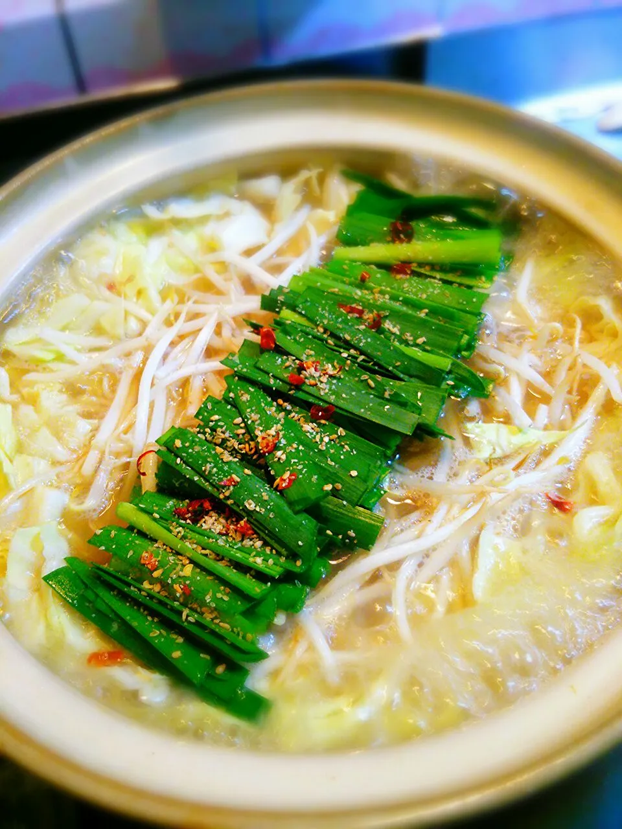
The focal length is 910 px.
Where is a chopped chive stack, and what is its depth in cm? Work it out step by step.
Position in the image: (293, 444)
Opposite edges: (140, 660), (472, 200)
Size in the image = √((472 − 140)² + (660 − 200)²) = 567 px
Actual size ≈ 19.9 cm
Depth = focal length × actual size / size in the image = 910 × 19.9 / 567 = 31.9 cm
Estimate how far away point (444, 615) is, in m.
0.307
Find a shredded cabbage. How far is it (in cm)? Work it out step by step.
Position in the image: (508, 438)
Opposite edges: (470, 440), (567, 434)
Size in the image = √((567 − 470)² + (440 − 434)²) = 97 px
Actual size ≈ 3.6 cm
Depth = focal length × actual size / size in the image = 910 × 3.6 / 97 = 33.8 cm
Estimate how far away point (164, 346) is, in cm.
37.7
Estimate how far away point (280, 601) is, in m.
0.298
